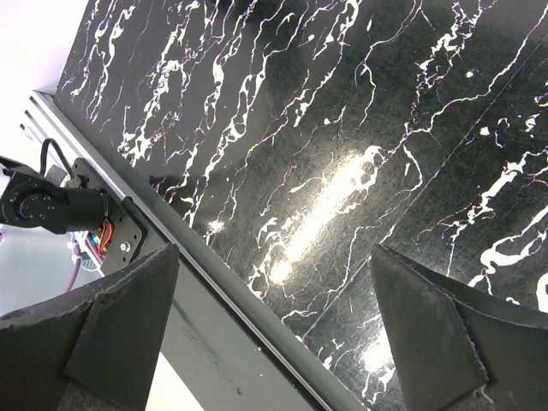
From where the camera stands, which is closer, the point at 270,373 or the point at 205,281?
the point at 270,373

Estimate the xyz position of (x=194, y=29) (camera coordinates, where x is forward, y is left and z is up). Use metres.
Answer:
(0.418, 0.104, 0.226)

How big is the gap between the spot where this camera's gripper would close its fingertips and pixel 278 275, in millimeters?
214

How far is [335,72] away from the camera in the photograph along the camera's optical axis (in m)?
0.33

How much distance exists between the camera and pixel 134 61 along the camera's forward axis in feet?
1.56

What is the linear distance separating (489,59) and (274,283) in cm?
28.0

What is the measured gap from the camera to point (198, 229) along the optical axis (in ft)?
1.36

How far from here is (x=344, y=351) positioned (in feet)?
1.05

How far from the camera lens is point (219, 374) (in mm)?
391

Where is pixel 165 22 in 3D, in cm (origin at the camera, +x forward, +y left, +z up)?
(44.4, 14.9, 24.9)

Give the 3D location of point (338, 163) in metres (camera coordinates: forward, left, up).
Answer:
(0.325, -0.059, 0.044)

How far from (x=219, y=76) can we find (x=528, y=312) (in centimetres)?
39.1

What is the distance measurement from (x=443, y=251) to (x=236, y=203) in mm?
217

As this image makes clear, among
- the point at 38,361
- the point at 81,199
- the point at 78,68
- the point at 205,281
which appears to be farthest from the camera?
the point at 78,68

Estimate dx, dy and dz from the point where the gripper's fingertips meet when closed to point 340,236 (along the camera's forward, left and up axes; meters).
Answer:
(0.175, -0.062, -0.007)

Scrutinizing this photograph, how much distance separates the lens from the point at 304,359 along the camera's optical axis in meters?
0.35

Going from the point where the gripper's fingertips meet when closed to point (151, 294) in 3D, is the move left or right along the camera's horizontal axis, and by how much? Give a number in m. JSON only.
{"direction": "left", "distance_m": 0.043}

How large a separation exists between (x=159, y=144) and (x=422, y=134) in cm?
32.6

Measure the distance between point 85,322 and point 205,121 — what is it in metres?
0.36

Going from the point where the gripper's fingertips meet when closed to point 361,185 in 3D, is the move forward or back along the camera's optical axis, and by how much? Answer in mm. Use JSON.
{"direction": "forward", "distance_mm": 164}

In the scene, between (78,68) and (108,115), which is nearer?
(108,115)

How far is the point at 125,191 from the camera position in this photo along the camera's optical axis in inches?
18.99

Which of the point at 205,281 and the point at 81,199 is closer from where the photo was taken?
the point at 205,281

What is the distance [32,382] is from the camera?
0.205 ft

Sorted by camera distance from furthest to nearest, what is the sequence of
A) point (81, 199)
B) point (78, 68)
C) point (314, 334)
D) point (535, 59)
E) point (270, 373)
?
point (78, 68) > point (81, 199) > point (270, 373) > point (314, 334) > point (535, 59)

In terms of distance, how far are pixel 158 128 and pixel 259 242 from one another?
217 millimetres

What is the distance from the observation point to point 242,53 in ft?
1.25
